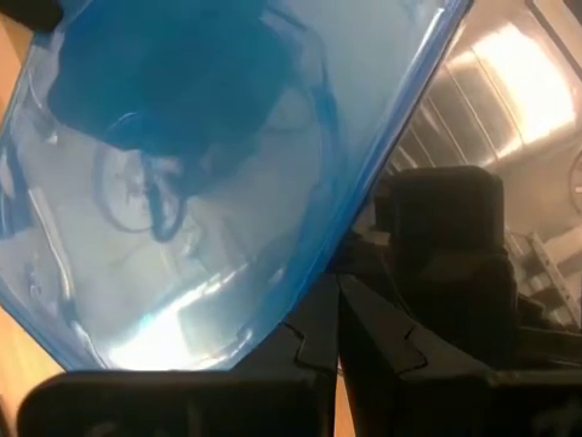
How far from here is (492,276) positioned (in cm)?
11.1

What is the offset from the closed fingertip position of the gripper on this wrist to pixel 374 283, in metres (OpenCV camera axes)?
(0.012, 0.000, 0.009)

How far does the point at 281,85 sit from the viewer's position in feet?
0.415

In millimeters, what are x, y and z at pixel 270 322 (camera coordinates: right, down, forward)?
(-6, 33, 127)

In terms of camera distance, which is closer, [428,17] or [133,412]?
[133,412]

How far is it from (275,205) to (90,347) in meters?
0.090

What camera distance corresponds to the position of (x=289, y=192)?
12.6 centimetres

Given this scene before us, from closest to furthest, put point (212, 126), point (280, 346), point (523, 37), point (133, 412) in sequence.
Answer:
point (133, 412), point (280, 346), point (523, 37), point (212, 126)

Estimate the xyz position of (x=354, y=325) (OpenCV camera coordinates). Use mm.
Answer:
(13, 22, 80)

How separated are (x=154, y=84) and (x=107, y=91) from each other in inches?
0.78

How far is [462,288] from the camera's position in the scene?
0.112 meters

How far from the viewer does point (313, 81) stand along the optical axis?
12.4cm

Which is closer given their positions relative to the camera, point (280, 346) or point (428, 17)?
point (280, 346)

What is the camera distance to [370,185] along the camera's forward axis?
119mm

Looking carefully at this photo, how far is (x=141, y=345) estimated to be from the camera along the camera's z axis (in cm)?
14.2

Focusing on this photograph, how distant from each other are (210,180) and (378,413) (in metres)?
0.092

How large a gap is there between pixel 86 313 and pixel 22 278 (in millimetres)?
33

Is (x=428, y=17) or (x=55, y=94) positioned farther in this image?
(x=55, y=94)

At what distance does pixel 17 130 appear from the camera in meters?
0.158

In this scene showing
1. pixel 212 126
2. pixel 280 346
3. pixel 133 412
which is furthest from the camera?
pixel 212 126

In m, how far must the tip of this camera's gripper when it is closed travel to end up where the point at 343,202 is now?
0.027

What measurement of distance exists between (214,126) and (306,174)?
0.036m

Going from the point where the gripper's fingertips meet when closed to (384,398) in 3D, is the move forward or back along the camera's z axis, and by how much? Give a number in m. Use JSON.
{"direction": "back", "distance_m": 0.045}

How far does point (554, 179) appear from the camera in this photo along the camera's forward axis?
0.107 metres

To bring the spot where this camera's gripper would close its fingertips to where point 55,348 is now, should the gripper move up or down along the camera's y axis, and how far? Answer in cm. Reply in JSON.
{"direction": "down", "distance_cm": 3.1}

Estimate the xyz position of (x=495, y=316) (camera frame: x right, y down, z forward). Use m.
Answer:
(0.058, 0.028, 0.109)

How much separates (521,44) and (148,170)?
12.3cm
